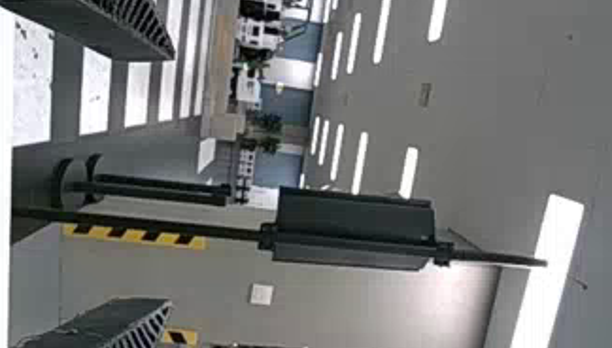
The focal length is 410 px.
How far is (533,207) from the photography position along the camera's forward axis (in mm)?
2318

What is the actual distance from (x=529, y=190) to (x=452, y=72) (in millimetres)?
1584

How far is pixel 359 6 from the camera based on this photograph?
7.902m

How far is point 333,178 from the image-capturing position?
841.8 centimetres

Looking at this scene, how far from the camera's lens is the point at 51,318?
2251mm

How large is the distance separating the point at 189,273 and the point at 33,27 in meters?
1.424

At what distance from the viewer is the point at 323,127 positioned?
9940 millimetres

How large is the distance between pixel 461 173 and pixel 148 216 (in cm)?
233.3

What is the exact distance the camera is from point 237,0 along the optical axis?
6.439m

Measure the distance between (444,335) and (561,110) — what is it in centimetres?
154.7

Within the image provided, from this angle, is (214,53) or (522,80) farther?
(214,53)

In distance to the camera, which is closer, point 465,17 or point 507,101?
point 507,101

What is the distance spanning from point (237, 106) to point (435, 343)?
6.718 metres

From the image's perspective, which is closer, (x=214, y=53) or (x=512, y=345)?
(x=512, y=345)

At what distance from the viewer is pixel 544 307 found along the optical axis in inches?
83.49

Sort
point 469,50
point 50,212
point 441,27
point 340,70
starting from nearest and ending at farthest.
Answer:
point 50,212 < point 469,50 < point 441,27 < point 340,70

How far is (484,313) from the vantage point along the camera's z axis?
2.593m

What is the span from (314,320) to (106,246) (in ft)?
4.182

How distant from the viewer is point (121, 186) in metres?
2.349

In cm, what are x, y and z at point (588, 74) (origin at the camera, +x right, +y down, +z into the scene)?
(144.8, -51.0, 202.1)

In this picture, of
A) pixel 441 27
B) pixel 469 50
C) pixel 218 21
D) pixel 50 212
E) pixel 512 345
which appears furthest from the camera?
pixel 218 21

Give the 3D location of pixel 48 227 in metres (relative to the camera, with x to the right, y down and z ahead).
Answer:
(-1.304, 0.274, 2.113)

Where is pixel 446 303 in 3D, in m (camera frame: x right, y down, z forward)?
(0.901, 0.827, 2.555)
